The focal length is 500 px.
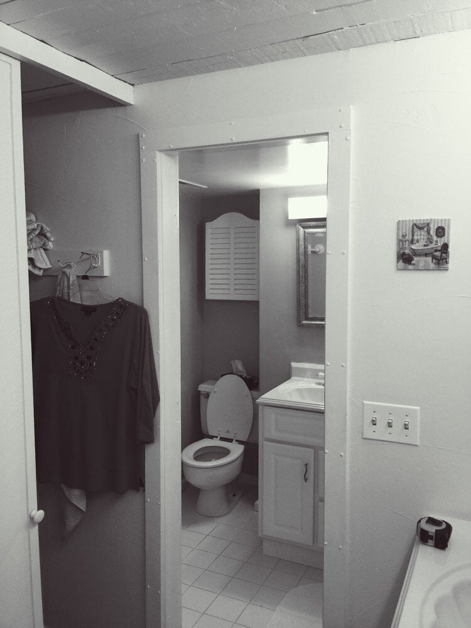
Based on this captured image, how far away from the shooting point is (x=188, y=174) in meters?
2.93

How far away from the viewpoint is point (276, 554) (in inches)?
114

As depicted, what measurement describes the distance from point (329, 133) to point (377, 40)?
268 millimetres

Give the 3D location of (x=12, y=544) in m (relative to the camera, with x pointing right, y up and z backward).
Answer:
(-0.64, -0.66, -1.43)

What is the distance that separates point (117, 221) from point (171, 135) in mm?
369

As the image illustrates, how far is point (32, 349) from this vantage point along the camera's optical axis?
1.90m

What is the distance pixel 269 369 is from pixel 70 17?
2485 millimetres

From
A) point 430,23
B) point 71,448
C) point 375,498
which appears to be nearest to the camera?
point 430,23

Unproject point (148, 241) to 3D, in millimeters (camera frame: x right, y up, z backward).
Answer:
(-308, 257, -1769)

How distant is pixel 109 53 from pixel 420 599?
1660 mm

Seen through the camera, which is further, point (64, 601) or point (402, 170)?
point (64, 601)

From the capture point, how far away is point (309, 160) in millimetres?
2443

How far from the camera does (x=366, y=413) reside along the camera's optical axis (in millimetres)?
1507

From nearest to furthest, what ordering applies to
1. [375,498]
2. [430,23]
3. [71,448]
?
[430,23] → [375,498] → [71,448]

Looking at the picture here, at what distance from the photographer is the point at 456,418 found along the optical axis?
1.41 m

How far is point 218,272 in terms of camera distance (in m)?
3.68

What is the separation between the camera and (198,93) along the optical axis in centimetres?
165

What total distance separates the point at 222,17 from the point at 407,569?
1.54 meters

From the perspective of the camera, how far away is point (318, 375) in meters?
3.18

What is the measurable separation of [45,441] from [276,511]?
1.50 m

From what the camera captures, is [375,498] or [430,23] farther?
[375,498]

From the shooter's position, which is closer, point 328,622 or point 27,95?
point 328,622

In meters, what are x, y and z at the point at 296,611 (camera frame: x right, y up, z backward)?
(0.30, -1.44, -2.41)
